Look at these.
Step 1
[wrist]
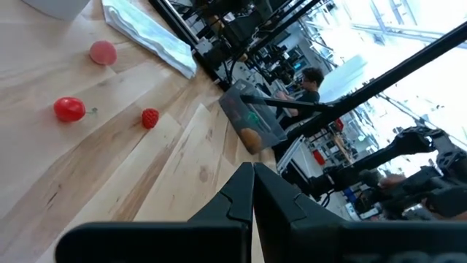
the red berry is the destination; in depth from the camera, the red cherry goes farther
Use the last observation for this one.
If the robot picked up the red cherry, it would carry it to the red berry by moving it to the right in the frame.
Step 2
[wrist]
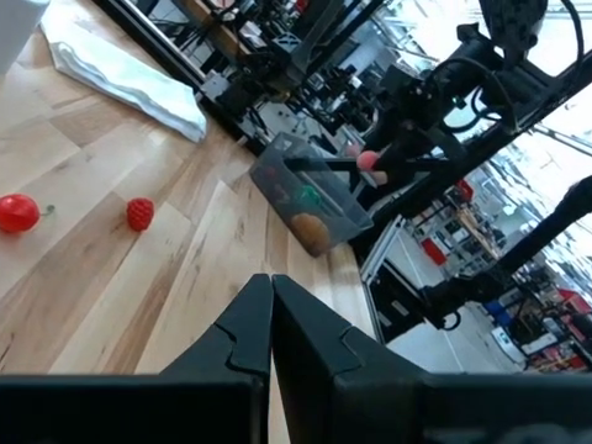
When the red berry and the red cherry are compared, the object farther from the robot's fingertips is the red berry.
